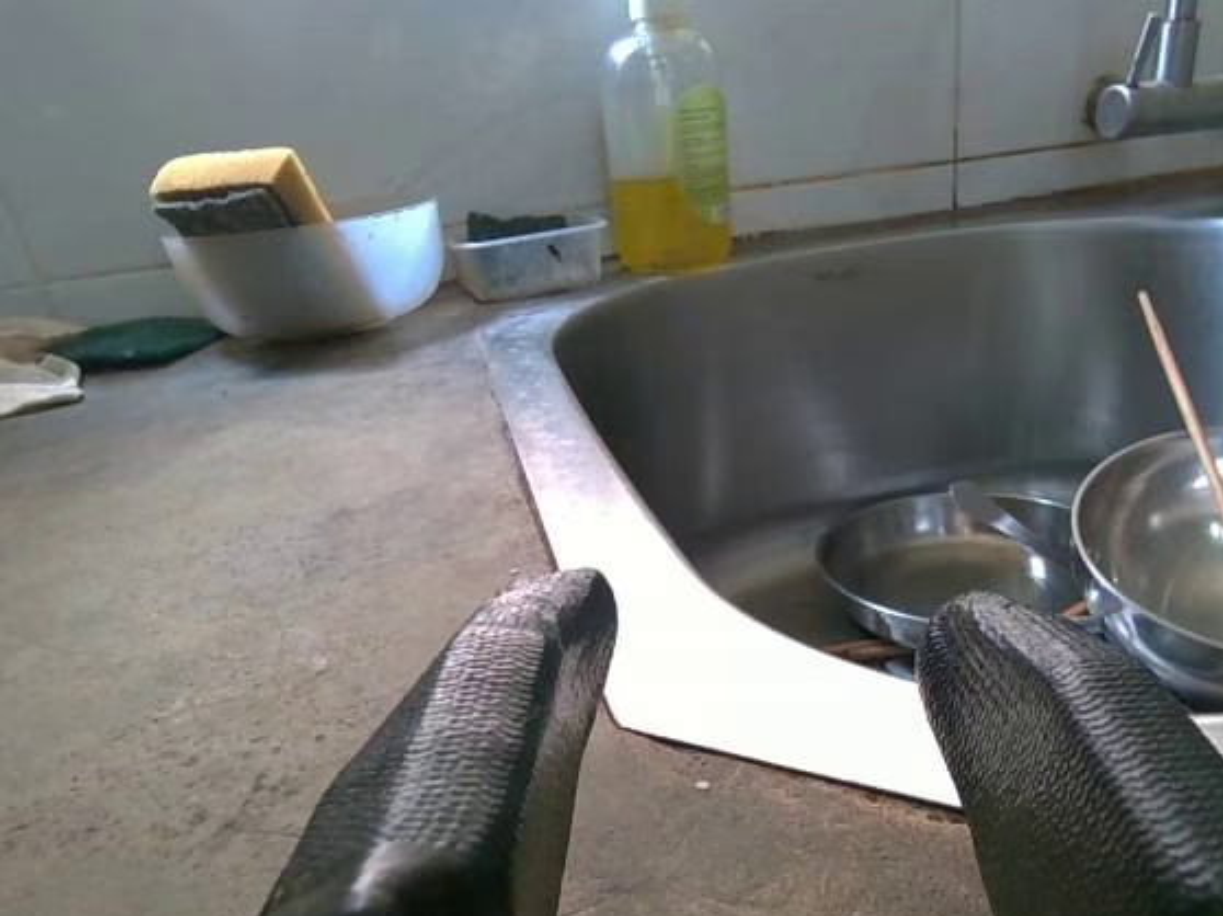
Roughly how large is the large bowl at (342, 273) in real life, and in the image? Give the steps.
Physical span ≈ 11.9 cm
Opposite edges: (194, 294), (442, 259)
Span in the image = √((442 − 194)² + (294 − 259)²) = 250 px
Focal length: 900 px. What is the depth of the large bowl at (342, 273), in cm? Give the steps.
Depth = focal length × physical span ÷ span in the image = 900 × 11.9 ÷ 250 = 42.8 cm
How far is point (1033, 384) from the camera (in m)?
0.589
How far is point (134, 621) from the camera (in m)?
0.205
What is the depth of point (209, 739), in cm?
16.0
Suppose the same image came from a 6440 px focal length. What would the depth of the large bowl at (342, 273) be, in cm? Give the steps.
Depth = focal length × physical span ÷ span in the image = 6440 × 11.9 ÷ 250 = 306.5 cm
